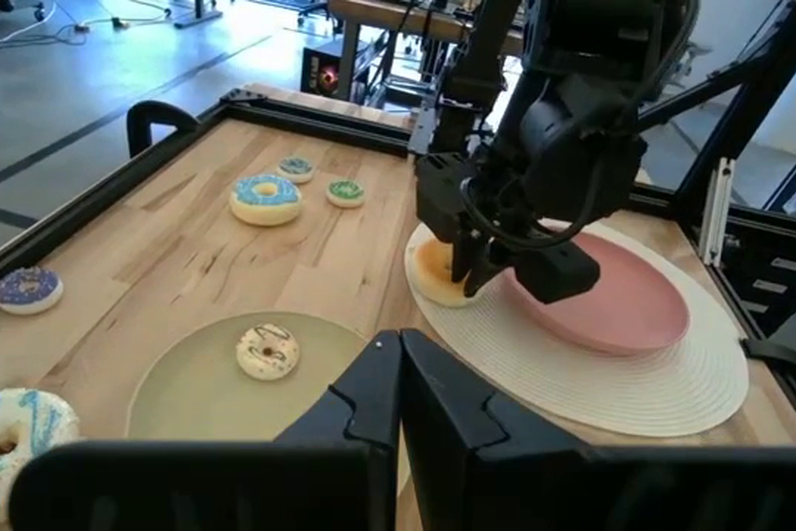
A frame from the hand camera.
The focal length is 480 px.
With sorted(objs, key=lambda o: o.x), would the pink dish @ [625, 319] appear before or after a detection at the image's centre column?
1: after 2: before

1: after

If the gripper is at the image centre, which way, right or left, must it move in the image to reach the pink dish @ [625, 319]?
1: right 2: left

1: right

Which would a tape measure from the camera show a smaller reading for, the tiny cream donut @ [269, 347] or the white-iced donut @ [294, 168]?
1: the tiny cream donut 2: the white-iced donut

1: the tiny cream donut

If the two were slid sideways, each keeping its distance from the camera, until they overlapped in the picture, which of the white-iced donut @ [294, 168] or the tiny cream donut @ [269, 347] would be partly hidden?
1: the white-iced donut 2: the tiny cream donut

1: the white-iced donut

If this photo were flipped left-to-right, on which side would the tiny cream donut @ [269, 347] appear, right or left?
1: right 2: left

1: right

